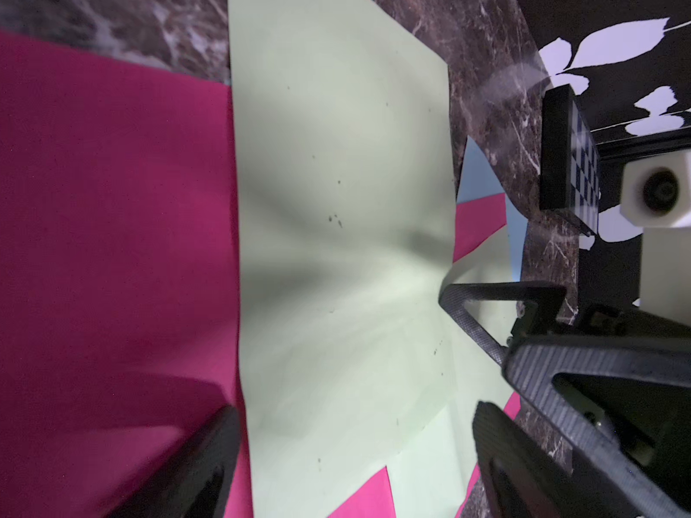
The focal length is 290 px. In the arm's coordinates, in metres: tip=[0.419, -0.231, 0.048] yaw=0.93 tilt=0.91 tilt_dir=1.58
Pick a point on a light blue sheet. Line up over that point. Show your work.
Light blue sheet: at (479, 179)
Going straight down, the gripper lands at: (301, 388)
Error right in the picture: about 0.169 m
Error up in the picture: about 0.109 m
Picture right, in the arm's axes = (cos(yaw), sin(yaw)) = (cos(0.93), sin(0.93)) = (0.598, 0.802)
Picture up, in the arm's axes = (-sin(yaw), cos(yaw)) = (-0.802, 0.598)
Move = error right * picture right + error up * picture up = 0.169 * (0.598, 0.802) + 0.109 * (-0.802, 0.598) = (0.014, 0.201) m
Target = tip + move = (0.419, -0.231) + (0.014, 0.201) = (0.433, -0.030) m
Length of the move = sqrt(0.014^2 + 0.201^2) = 0.201 m
Lined up before the move (within 0.02 m)? 0.201 >= 0.02, so no
